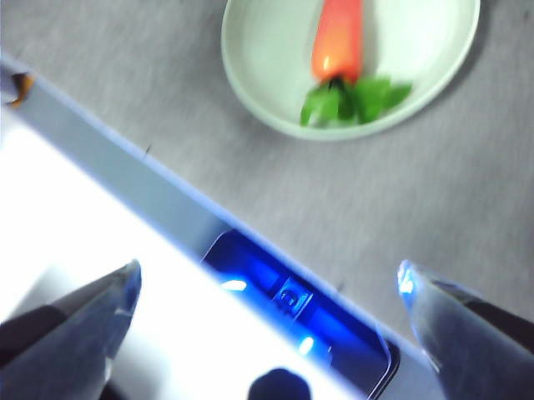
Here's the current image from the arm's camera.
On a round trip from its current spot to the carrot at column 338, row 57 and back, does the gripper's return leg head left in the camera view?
yes
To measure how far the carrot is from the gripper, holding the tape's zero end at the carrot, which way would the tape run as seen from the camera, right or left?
left
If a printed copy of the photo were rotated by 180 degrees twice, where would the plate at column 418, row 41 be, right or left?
right
